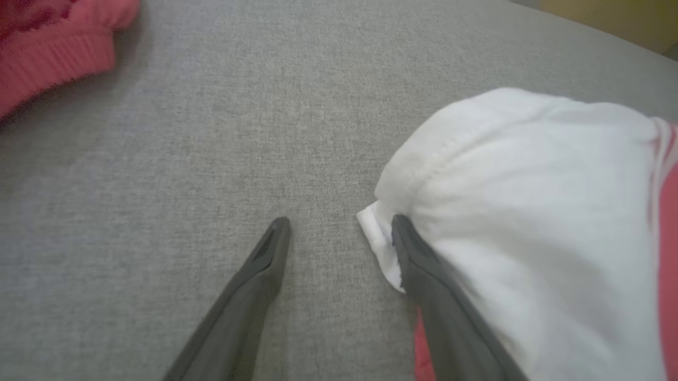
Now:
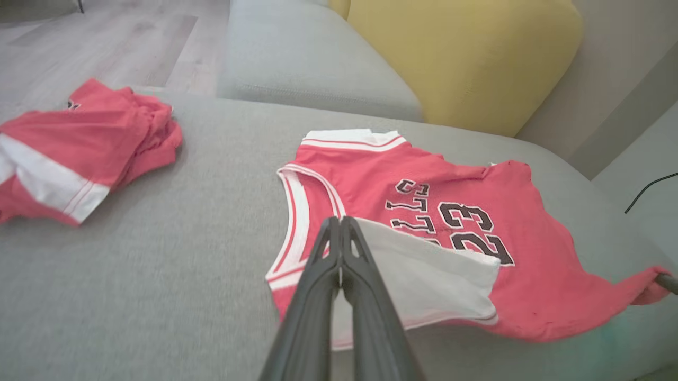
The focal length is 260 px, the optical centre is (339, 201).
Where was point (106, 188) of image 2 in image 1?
out of view
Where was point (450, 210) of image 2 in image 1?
out of view
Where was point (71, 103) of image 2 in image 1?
out of view
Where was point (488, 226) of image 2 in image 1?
out of view
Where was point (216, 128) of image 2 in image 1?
out of view
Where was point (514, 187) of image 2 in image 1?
out of view
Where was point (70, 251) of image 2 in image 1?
out of view
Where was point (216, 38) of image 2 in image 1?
out of view
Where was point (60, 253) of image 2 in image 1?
out of view
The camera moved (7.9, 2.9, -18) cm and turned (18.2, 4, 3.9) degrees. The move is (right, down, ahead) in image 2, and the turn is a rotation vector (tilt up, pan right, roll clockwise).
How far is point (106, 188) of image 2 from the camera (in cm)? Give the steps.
In image 1: out of view, so can't triangulate
Depth ≈ 22.7 cm
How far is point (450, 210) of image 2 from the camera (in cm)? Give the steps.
In image 1: out of view, so can't triangulate
Depth ≈ 34.5 cm
